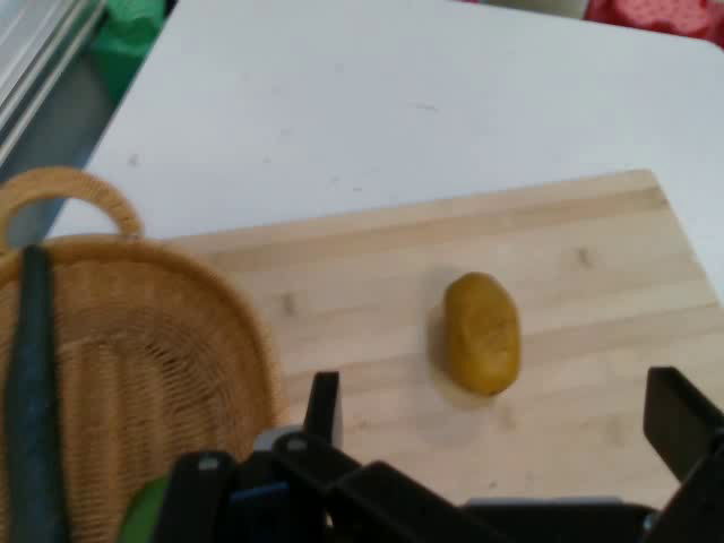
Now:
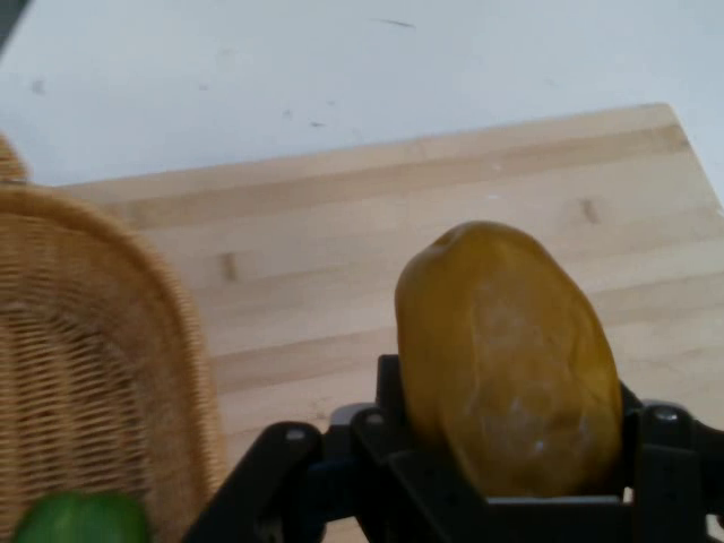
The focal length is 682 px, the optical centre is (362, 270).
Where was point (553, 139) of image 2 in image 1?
[553, 199]
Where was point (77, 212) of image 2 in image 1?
[177, 259]
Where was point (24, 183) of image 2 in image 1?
[139, 237]
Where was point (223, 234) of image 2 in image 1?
[283, 278]
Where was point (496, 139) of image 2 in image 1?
[505, 200]
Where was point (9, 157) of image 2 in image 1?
[130, 217]
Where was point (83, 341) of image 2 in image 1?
[173, 363]
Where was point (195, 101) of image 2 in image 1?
[257, 171]
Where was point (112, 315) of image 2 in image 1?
[198, 341]
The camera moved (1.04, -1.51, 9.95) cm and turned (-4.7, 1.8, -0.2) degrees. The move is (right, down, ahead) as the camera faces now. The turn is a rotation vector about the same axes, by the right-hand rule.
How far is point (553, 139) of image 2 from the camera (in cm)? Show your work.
Same point in image 1: (553, 199)
Lens distortion: small
Without the rotation = (553, 199) rotated by (4.7, -1.8, 0.2) degrees = (533, 143)
Shift in x = 533 - 553 = -20 px
Pixels from centre = 533 - 362 = 171 px
Depth = (focal length * move right - pixels from centre * move ahead) / shift = (682 * 1.04 - 171 * 9.95) / (-20) = (709.28 - 1701.45) / (-20) = -992.17 / (-20) = 49.6 cm
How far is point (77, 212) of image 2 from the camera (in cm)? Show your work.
Same point in image 1: (177, 259)
Lens distortion: small
Without the rotation = (177, 259) rotated by (4.7, -1.8, 0.2) degrees = (153, 202)
Shift in x = 153 - 77 = 76 px
Pixels from centre = 153 - 362 = -209 px
Depth = (focal length * move right - pixels from centre * move ahead) / shift = (682 * 1.04 - (-209) * 9.95) / 76 = (709.28 - (-2079.55)) / 76 = 2788.83 / 76 = 36.7 cm
